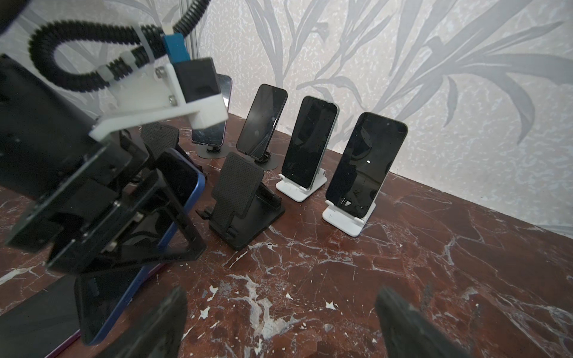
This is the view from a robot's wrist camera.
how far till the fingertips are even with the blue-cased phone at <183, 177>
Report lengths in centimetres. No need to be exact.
Still 9 cm.
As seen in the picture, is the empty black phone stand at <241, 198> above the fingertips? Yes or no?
Yes.
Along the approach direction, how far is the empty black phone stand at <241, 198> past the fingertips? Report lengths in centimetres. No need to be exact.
Roughly 16 cm.
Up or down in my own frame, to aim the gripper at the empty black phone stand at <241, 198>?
It's down.
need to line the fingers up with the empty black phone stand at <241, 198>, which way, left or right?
left
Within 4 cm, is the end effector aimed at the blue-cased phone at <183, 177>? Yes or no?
No.
